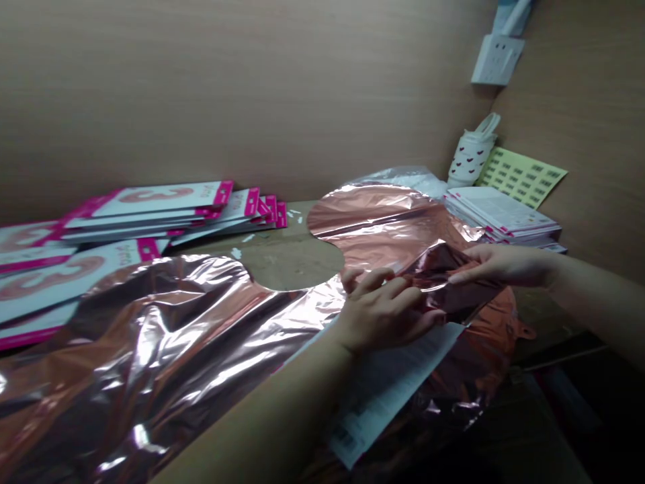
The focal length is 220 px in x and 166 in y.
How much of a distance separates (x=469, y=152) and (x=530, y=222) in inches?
10.86

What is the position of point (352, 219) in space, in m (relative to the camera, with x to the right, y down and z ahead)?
(0.070, -0.071, 0.505)

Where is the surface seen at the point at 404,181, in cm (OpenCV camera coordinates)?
(21.1, -21.6, 53.3)

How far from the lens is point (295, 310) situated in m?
0.346

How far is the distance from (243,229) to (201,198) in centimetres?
9.5

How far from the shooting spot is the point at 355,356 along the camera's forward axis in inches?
8.49

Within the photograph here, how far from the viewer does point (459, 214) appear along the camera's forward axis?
0.451 meters

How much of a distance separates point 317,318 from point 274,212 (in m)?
0.331

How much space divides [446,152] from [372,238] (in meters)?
0.407

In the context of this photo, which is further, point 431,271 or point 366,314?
point 431,271

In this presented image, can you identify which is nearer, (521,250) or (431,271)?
(521,250)

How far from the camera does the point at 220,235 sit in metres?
0.545

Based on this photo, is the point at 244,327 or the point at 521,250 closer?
the point at 521,250

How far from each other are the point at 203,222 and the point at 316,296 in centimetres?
29.2

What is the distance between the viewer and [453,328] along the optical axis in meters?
0.210

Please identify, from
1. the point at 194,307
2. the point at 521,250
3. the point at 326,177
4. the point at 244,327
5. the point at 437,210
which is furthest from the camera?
the point at 326,177

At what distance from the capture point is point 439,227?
1.462 feet

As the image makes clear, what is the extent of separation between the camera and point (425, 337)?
0.220 metres

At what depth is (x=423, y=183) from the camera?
510 mm

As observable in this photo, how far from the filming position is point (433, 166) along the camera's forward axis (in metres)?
0.559

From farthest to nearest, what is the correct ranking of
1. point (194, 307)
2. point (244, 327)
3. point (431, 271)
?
point (194, 307) → point (244, 327) → point (431, 271)

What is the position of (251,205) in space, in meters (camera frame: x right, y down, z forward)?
(-0.133, -0.100, 0.520)

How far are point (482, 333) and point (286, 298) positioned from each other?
0.995 feet
